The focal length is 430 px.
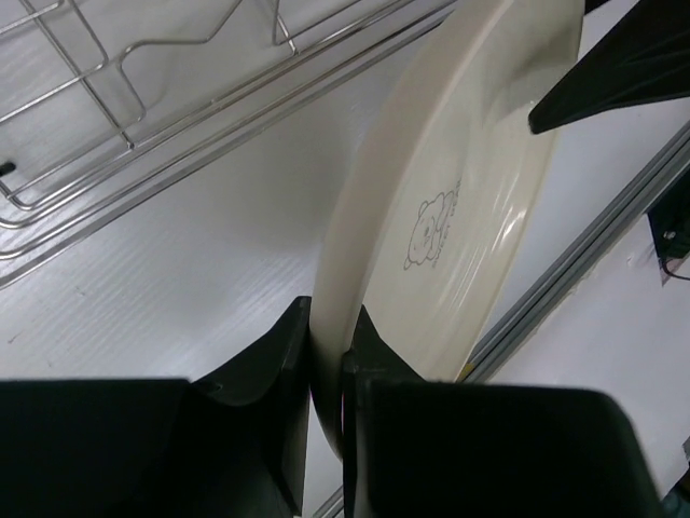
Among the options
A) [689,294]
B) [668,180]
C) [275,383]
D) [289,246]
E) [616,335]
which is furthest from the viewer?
[689,294]

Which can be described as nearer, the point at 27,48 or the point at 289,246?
the point at 27,48

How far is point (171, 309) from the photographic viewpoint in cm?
28.7

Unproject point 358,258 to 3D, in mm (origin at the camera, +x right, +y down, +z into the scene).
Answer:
(3, -1, 106)

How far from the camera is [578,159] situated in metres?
0.417

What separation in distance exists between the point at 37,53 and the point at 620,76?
0.901 feet

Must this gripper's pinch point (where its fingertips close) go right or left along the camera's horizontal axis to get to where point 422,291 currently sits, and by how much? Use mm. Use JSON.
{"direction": "right", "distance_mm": 42}

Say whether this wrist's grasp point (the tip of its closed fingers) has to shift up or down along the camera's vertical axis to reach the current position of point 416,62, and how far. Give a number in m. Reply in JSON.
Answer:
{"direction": "up", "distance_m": 0.068}

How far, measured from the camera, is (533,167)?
22.6cm

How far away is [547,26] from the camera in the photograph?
0.540ft

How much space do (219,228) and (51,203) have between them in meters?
0.096

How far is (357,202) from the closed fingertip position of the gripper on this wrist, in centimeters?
5.3

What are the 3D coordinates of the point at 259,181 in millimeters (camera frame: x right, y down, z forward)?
(-58, -55, 288)

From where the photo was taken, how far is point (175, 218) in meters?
0.271

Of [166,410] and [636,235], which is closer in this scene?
[166,410]

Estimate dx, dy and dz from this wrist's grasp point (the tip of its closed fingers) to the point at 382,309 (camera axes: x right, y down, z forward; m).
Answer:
(0.022, 0.003, 0.027)

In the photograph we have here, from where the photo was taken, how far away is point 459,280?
0.226 m

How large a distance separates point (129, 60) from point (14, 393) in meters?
0.257

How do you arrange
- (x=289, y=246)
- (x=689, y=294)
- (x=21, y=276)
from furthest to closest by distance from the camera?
(x=689, y=294) → (x=289, y=246) → (x=21, y=276)

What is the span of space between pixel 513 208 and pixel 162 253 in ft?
0.710

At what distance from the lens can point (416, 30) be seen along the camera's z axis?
12.03 inches

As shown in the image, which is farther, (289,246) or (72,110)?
(289,246)

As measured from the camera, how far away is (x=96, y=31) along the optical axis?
0.742ft

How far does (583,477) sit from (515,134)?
201mm

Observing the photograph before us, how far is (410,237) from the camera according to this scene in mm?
170

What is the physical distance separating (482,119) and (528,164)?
0.210 ft

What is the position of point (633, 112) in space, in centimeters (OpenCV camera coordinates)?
(29.8, -15.5, 43.2)
